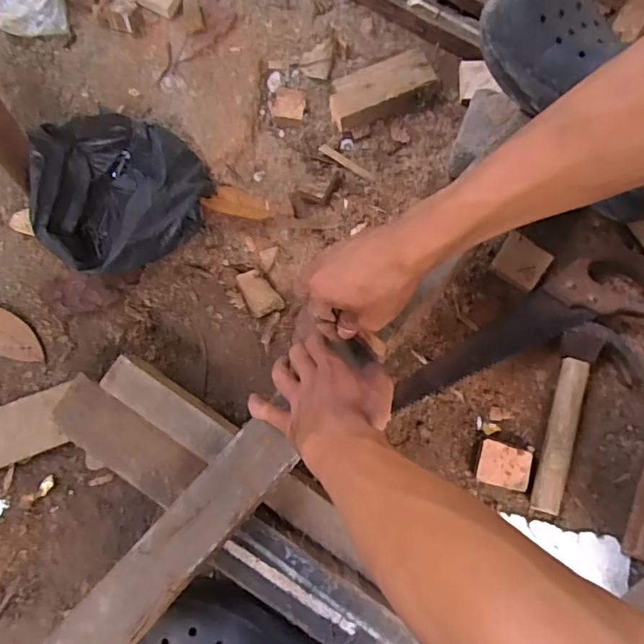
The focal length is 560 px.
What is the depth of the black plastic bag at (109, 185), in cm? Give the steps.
Opposite edges: (29, 191), (214, 191)
True size ≈ 22.0 cm
Size in the image = 214 − 29 = 185 px
Distance = focal length × true size / size in the image = 560 × 22.0 / 185 = 66.6 cm
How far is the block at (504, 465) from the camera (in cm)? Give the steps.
Opposite edges: (478, 459), (530, 472)
True size ≈ 5.9 cm
Size in the image = √((530 − 478)² + (472 − 459)²) = 54 px
Distance = focal length × true size / size in the image = 560 × 5.9 / 54 = 61.2 cm
